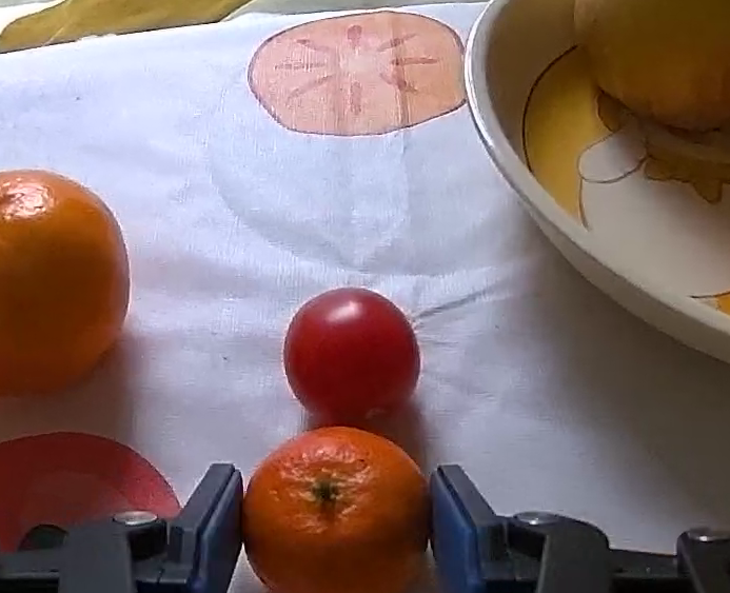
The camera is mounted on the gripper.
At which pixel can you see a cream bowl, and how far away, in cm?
column 689, row 324, 16.9 centimetres
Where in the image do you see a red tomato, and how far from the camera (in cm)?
column 352, row 354, 17.7 centimetres
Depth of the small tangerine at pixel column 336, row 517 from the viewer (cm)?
12.5 centimetres
